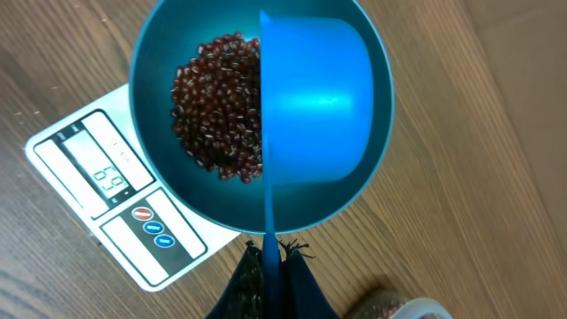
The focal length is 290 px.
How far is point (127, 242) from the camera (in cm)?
22.9
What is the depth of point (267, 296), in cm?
6.4
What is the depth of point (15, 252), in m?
0.217
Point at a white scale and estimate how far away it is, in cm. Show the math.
Pixel: (85, 154)
Opposite edges: (72, 113), (189, 269)
Span in the image = sqrt((189 - 72)**2 + (269 - 113)**2) = 195 px
Actual span ~ 15.2 cm
Distance from the camera = focal length * actual span / span in the image = 290 * 15.2 / 195 = 22.6 cm
